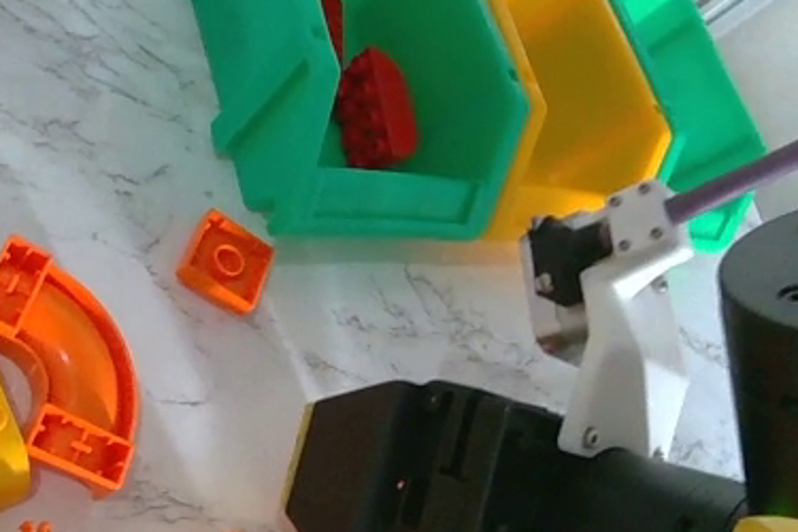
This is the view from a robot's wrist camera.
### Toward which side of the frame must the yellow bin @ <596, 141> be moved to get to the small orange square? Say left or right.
left

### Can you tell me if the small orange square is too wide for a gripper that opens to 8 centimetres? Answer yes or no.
No.

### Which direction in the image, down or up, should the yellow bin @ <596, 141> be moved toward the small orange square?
down

